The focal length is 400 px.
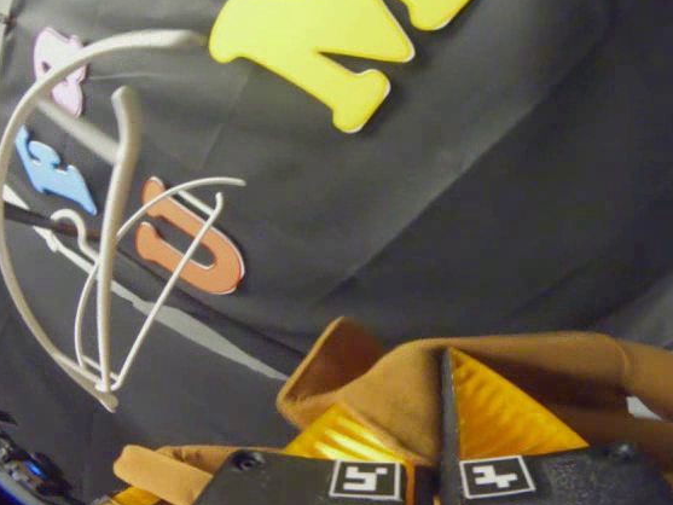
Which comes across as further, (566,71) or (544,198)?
(544,198)

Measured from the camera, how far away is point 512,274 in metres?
0.70

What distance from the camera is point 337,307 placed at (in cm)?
85.7

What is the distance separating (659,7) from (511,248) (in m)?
0.55

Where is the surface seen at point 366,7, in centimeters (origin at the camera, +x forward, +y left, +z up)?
(41.7, -2.2, 36.1)

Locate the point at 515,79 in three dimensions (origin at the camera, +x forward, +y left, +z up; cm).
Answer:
(44.9, -24.3, 27.4)

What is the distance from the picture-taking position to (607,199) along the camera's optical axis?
0.55m

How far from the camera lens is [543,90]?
1.476 feet

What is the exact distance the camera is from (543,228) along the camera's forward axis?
61.9 cm

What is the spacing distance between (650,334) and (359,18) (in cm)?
110.3

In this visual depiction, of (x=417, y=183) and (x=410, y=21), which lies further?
(x=417, y=183)

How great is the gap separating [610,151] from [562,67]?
190mm

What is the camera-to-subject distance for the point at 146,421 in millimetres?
853

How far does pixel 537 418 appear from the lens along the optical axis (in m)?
0.09

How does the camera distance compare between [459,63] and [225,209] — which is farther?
[225,209]

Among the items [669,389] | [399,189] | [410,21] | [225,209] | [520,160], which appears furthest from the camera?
[225,209]

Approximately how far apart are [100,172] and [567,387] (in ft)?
3.16

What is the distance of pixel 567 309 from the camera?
76.2cm

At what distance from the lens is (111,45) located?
53.5 cm

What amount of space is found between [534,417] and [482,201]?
1.848ft

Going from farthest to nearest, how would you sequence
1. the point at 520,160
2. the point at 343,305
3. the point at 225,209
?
1. the point at 343,305
2. the point at 225,209
3. the point at 520,160

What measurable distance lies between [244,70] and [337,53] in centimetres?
15.4

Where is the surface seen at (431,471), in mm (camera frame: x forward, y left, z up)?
(81, -19, -63)
